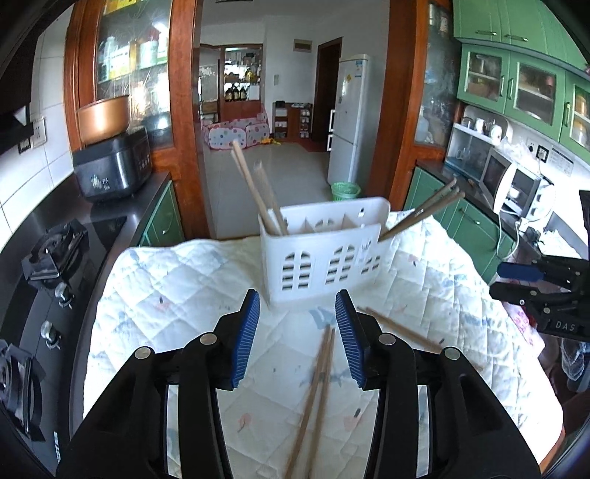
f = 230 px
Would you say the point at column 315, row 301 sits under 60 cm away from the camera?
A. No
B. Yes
B
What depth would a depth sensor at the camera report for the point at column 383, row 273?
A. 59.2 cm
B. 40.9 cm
B
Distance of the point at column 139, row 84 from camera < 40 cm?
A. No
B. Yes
A
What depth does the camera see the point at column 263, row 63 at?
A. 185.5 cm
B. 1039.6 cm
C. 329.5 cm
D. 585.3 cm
C
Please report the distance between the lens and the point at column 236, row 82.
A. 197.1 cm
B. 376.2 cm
B
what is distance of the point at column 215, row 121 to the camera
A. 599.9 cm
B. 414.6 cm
B
